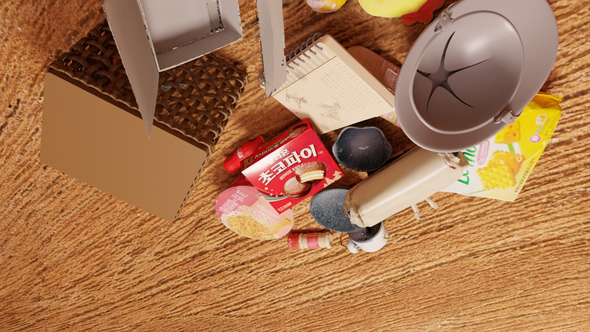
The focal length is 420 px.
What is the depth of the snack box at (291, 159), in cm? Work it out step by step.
Edge pixels: (256, 189), (325, 146)
Physical size ≈ 15.6 cm
Size in pixels = √((325 - 256)² + (189 - 146)²) = 81 px
Distance = focal length · physical size / size in pixels = 420 · 15.6 / 81 = 80.9 cm
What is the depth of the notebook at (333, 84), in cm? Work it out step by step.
Edge pixels: (309, 37), (390, 113)
Physical size ≈ 18.3 cm
Size in pixels = √((390 - 309)² + (113 - 37)²) = 111 px
Distance = focal length · physical size / size in pixels = 420 · 18.3 / 111 = 69.2 cm
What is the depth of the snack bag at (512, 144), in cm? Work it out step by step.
Edge pixels: (538, 93), (478, 196)
Physical size ≈ 21.0 cm
Size in pixels = √((538 - 478)² + (196 - 93)²) = 119 px
Distance = focal length · physical size / size in pixels = 420 · 21.0 / 119 = 74.1 cm
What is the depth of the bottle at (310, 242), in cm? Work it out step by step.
Edge pixels: (287, 241), (333, 240)
Physical size ≈ 11.2 cm
Size in pixels = √((333 - 287)² + (241 - 240)²) = 46 px
Distance = focal length · physical size / size in pixels = 420 · 11.2 / 46 = 102.3 cm
